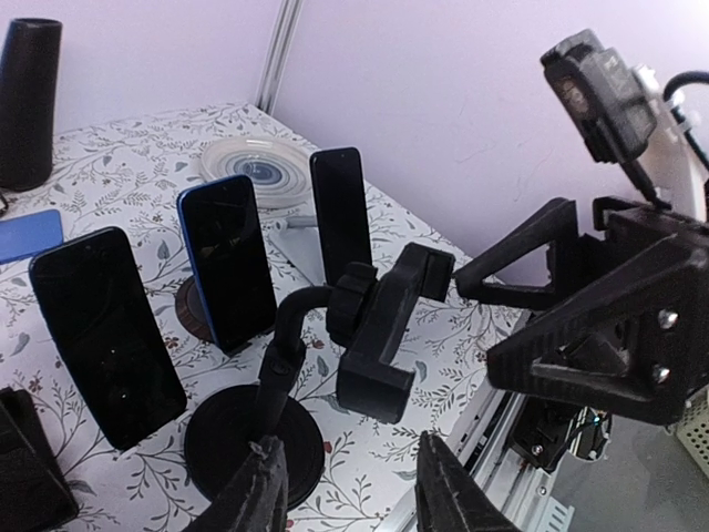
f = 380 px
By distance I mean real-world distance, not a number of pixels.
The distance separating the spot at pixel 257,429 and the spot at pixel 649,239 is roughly 0.25 metres.
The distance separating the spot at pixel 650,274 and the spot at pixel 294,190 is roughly 0.50 metres.
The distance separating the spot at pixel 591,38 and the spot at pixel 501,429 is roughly 0.37 metres.
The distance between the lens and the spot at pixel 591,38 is 0.10 metres.
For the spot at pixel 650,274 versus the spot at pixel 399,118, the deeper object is the spot at pixel 399,118.
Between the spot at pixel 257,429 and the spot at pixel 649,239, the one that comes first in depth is the spot at pixel 649,239.
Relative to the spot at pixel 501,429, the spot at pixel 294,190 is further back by 0.19 metres.
